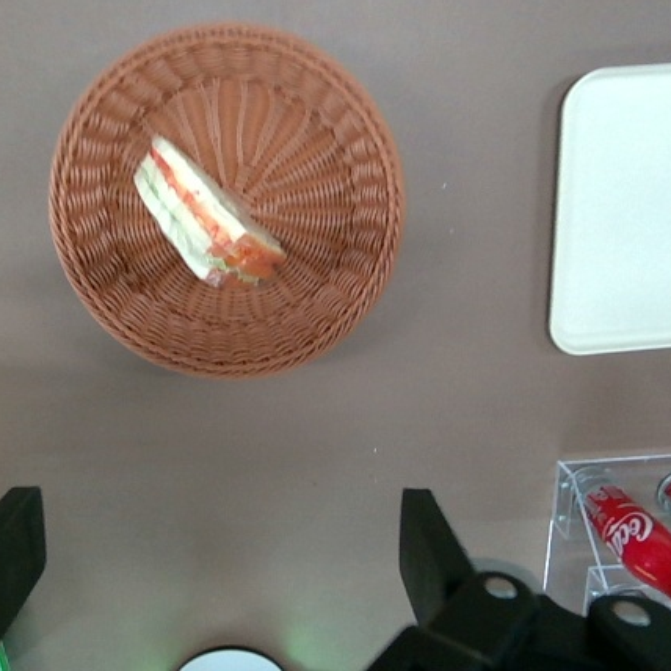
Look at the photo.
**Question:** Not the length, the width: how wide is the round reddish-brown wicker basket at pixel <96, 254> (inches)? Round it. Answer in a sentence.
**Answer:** The round reddish-brown wicker basket at pixel <96, 254> measures 11 inches across.

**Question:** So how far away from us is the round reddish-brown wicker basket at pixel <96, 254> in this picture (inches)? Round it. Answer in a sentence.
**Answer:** The round reddish-brown wicker basket at pixel <96, 254> is at a depth of 21 inches.

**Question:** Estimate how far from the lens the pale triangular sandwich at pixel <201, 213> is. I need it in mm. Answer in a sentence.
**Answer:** The camera is separated from the pale triangular sandwich at pixel <201, 213> by 454 millimetres.

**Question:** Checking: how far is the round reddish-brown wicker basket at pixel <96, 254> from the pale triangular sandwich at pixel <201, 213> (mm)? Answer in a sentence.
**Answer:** Measured point to point, the round reddish-brown wicker basket at pixel <96, 254> and the pale triangular sandwich at pixel <201, 213> are 132 millimetres apart.

